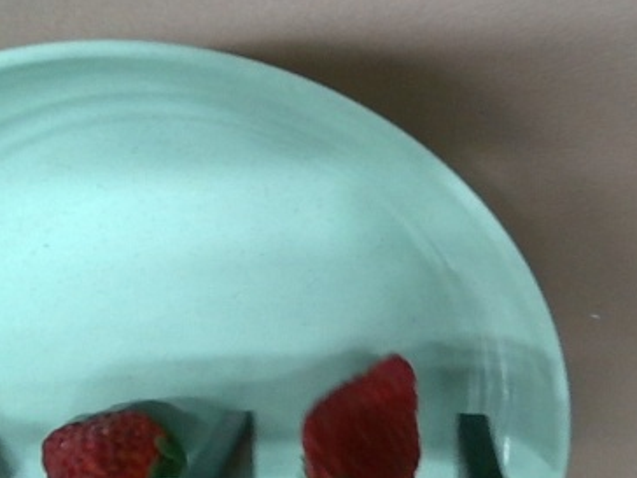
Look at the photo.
Projected onto the approach axis, the distance from the fingertips to the plate located at (x=147, y=219) comes to 6 mm.
To center the plate located at (x=147, y=219) on the tool axis, the gripper moves 50 mm to the left and 55 mm up.
